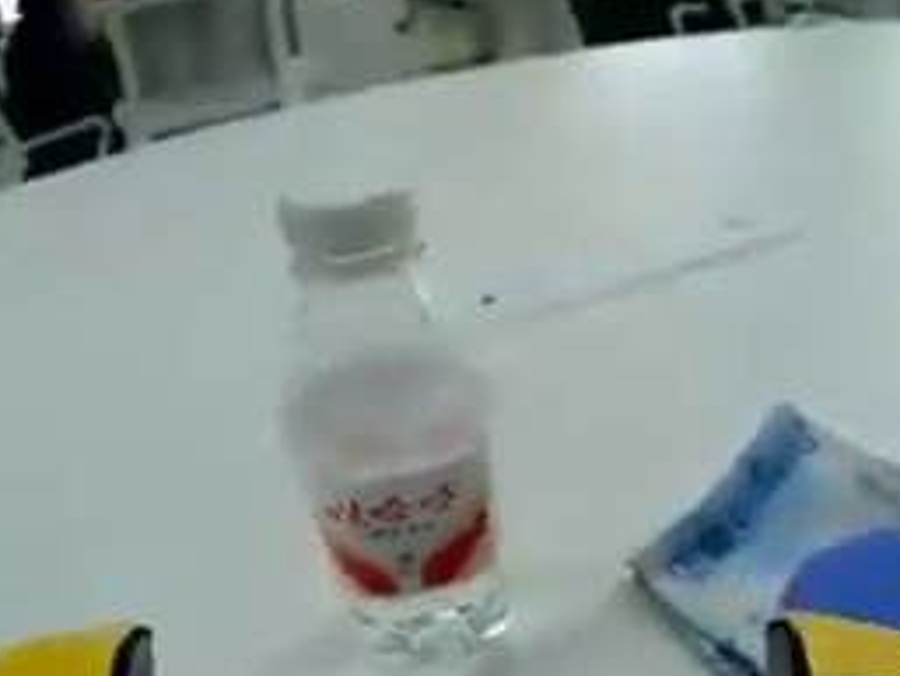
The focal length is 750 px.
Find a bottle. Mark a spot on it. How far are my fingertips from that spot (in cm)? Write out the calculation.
Where the fingertips would meet: pixel (426, 605), depth ≈ 12.4 cm
Bottle: pixel (383, 401), depth ≈ 17.4 cm
Forward = object depth − fingertip depth = 17.4 − 12.4 = 5.0 cm
Right of the fingertips ≈ -1.1 cm
Down from the fingertips ≈ -3.1 cm
Total distance = √(forward² + right² + down²) = √(5.0² + (-1.1)² + (-3.1)²) = 6.0 cm
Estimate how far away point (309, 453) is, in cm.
18.0
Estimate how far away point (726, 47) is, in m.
0.988
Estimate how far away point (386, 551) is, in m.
0.192
